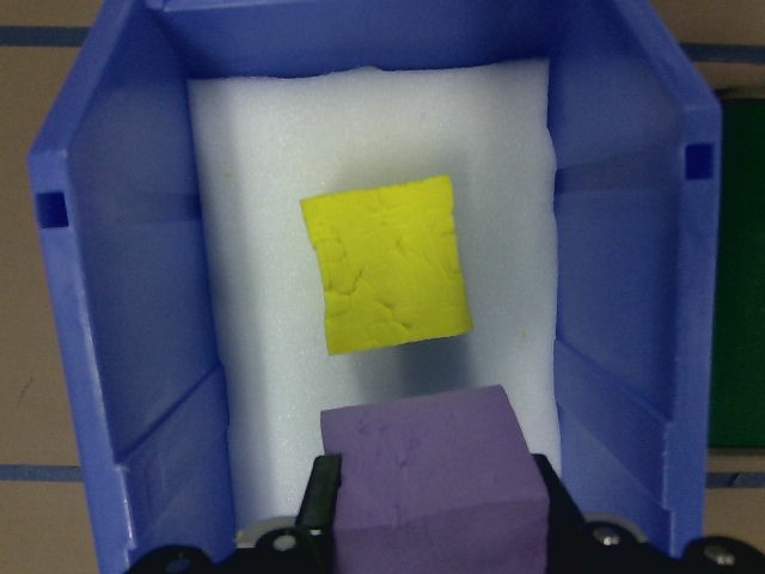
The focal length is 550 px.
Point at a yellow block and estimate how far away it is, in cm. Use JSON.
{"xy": [386, 263], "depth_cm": 21.2}
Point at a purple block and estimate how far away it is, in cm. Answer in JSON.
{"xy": [429, 477], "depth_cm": 14.0}
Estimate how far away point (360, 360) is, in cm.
27.7
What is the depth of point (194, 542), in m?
0.24
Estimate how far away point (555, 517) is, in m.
0.12
